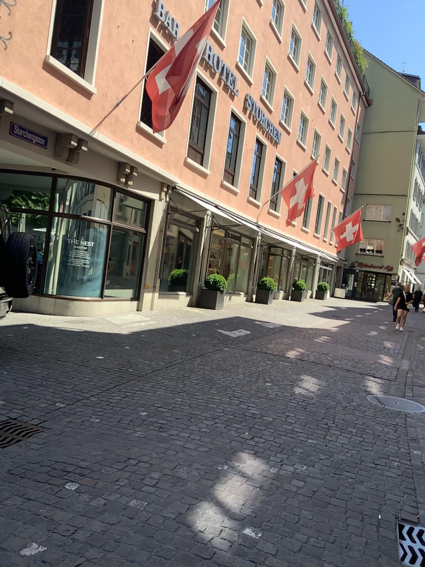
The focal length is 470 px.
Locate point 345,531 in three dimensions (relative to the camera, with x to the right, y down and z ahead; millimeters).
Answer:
(751, 1421, 2697)

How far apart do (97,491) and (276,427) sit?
1988 millimetres

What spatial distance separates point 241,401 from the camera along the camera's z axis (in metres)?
4.95

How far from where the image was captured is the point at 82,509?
2500 mm

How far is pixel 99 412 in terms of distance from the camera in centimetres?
416

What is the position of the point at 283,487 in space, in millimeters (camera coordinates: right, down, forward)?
(460, 1350, 3115)

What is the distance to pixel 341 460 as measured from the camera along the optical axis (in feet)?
12.2

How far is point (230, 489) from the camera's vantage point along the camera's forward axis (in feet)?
9.71

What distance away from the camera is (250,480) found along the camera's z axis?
3.13m

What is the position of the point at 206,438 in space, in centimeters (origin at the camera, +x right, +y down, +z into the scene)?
(-6, 125, 377)

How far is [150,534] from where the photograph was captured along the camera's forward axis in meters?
2.36

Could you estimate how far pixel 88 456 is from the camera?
320 cm

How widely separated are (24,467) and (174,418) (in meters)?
1.48

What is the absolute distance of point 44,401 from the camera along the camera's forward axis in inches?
170
